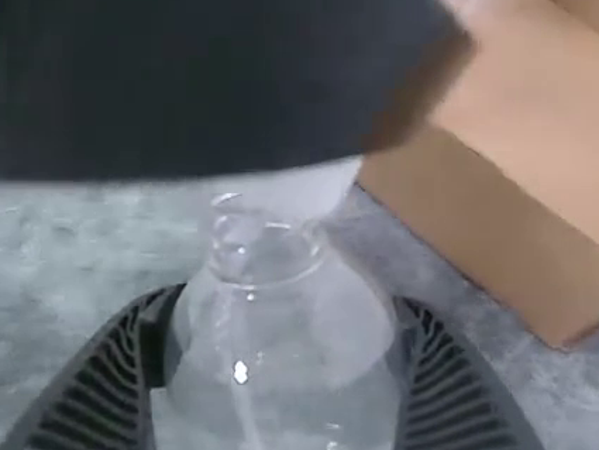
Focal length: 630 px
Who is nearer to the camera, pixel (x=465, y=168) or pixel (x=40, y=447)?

Pixel (x=40, y=447).

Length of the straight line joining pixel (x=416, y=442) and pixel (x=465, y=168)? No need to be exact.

About 4 inches.

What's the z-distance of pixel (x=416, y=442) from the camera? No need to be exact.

About 4 inches.

